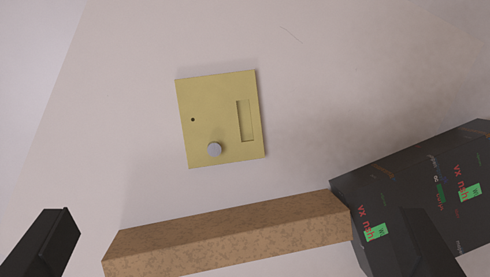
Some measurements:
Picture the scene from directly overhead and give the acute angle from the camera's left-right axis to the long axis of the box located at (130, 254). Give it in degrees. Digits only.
10

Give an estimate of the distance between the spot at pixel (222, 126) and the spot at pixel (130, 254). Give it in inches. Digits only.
6

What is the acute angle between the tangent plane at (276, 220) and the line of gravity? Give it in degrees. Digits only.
0

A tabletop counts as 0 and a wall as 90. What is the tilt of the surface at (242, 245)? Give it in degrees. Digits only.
0

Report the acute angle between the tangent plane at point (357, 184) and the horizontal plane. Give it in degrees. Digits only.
89

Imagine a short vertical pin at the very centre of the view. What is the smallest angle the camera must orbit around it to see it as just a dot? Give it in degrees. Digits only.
12

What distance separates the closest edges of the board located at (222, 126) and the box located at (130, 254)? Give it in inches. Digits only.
2

